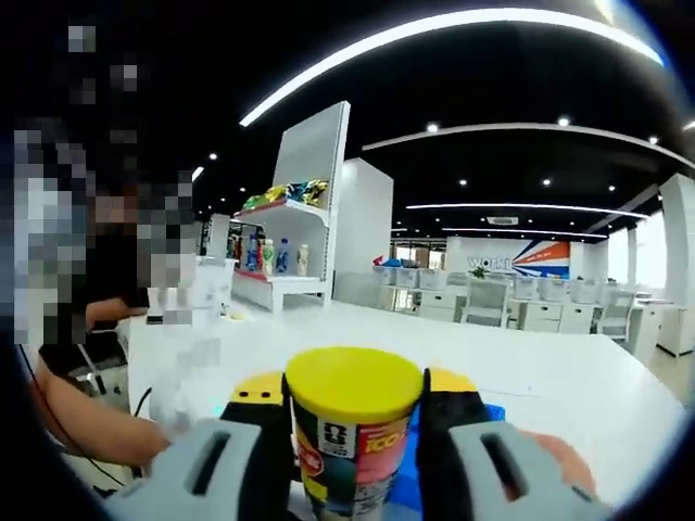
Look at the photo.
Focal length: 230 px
Operator: Compared with pixel column 484, row 313, is pixel column 538, row 251 closer to the camera? Reply YES or NO.
Robot: NO
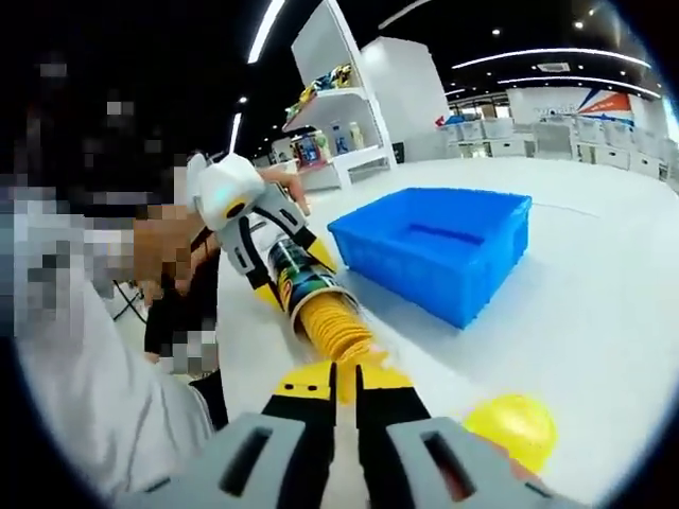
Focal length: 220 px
Operator: Compared with pixel column 218, row 222, is pixel column 328, row 133 closer to the camera? Reply YES or NO.
Robot: NO
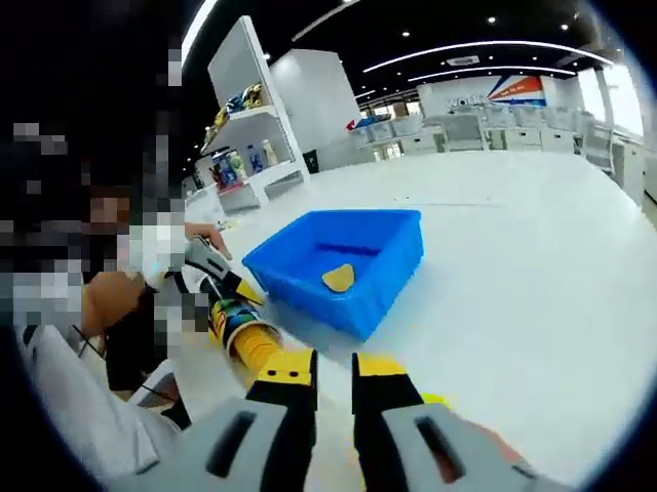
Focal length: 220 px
Operator: Compared with pixel column 302, row 365, is pixel column 336, row 379 closer to the camera? Reply YES or NO.
Robot: NO
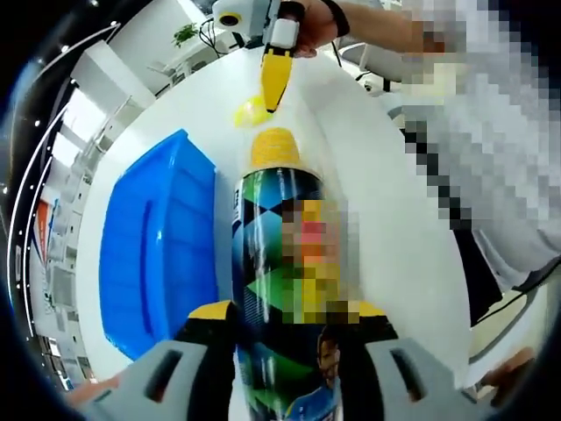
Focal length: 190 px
Operator: Compared with pixel column 387, row 111, is pixel column 247, row 288 closer to the camera? Reply YES or NO.
Robot: YES
